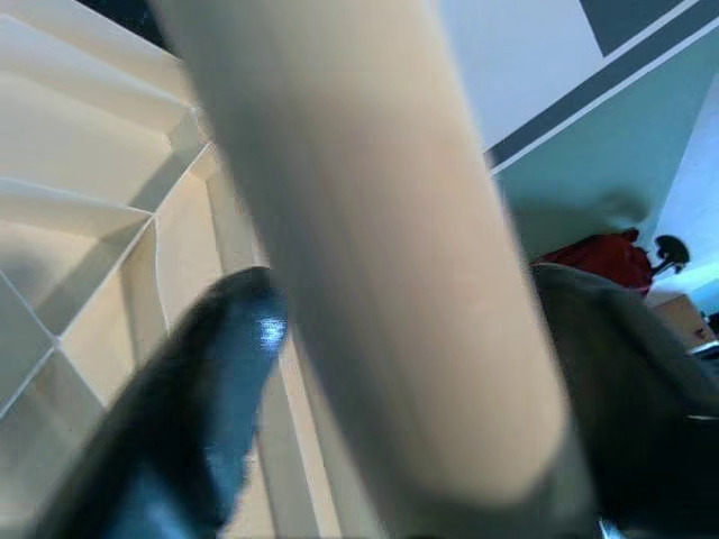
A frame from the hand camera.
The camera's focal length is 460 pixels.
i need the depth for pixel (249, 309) 7.8 centimeters
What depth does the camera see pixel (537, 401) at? 6.1 centimeters
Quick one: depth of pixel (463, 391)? 5.8 centimeters
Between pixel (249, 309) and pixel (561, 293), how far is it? 5.2 centimeters
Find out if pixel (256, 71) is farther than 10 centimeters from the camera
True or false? false
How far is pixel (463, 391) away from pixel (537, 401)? 1.2 centimeters
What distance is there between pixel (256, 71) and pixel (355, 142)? 1.7 centimeters
